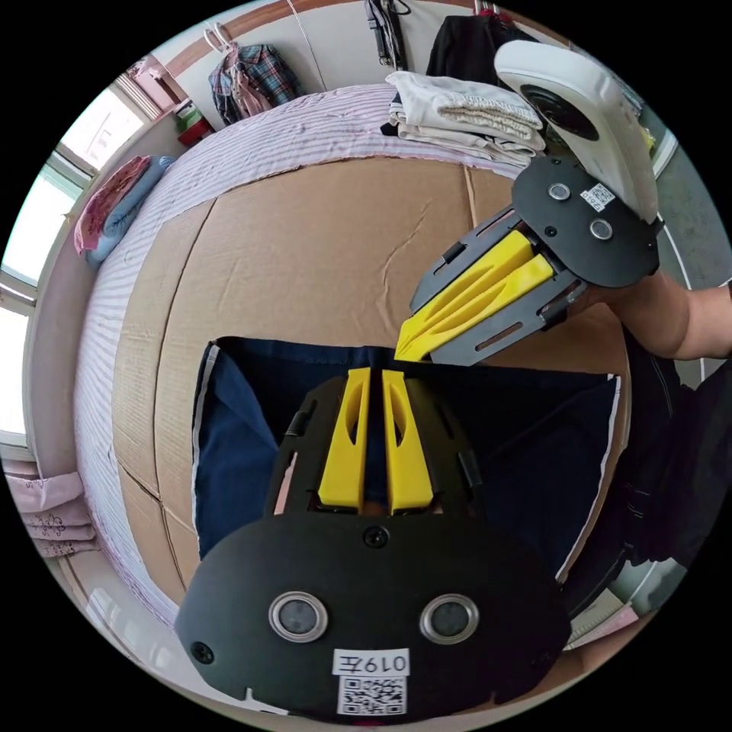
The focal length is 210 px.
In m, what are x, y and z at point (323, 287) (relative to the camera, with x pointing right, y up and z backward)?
(-0.079, 0.145, -0.354)

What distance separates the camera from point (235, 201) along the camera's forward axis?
44.2 centimetres

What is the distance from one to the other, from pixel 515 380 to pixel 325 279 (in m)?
0.358

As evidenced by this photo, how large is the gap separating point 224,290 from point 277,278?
0.147m

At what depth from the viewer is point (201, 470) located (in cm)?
34.8

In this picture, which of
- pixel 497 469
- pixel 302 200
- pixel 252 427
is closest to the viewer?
pixel 497 469

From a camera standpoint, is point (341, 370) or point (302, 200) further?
point (302, 200)

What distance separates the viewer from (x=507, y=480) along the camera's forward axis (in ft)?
0.882

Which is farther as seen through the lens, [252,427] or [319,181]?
[319,181]

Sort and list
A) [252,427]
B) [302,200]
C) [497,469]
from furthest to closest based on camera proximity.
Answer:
[302,200] > [252,427] > [497,469]

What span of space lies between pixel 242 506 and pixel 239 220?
26.52 inches

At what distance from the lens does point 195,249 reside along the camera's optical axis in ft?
1.453

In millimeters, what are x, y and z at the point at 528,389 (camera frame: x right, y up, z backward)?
(250, -28, -282)

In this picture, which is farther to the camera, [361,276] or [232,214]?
[232,214]

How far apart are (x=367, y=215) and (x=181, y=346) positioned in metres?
0.522

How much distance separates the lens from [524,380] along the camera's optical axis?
284mm

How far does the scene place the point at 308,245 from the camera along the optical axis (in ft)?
1.216

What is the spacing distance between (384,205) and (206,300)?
0.449 m

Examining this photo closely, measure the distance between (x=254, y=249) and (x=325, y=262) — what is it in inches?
7.69

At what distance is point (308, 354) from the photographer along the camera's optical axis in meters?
0.341

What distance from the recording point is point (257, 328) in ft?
1.205

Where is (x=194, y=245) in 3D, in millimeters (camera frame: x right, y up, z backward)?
(-521, 374, -447)

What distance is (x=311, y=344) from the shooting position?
0.345 m
